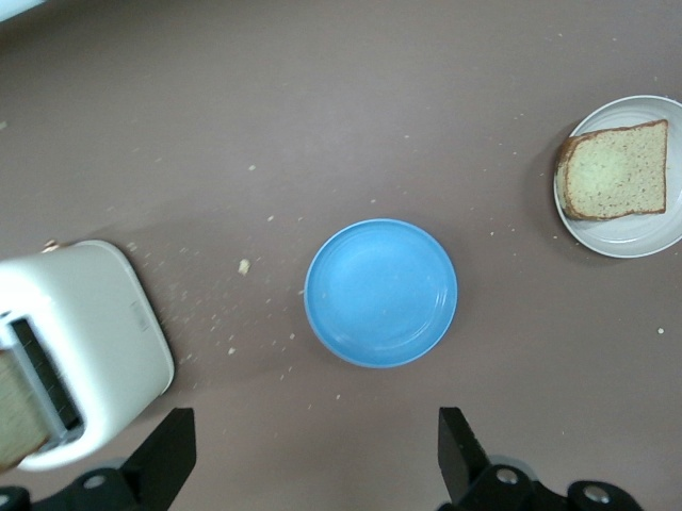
**Question:** When the bread slice at (610, 169) and the white toaster at (79, 325) are slid together sideways, which edge of the white toaster at (79, 325) makes contact, right or left?
**Answer:** Right

**Question:** Which side of the white toaster at (79, 325), right or left from the camera's view, can a gripper come in from sideways with no risk of bumping the bread slice at (610, 169)?
**Answer:** Left

